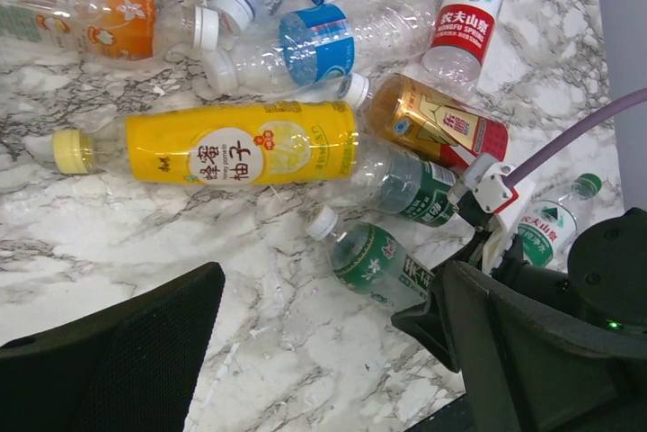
Which horizontal direction in the frame leads the yellow bottle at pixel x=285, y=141 to the green label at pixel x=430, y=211?
A: right B: left
Answer: A: right
Is the yellow bottle less than 3.6 cm wide from edge to edge?
A: No B: Yes
Answer: A: No
Picture-wise, does getting the green label to the yellow bottle require moving it down or up?
A: down B: up
Answer: B: up
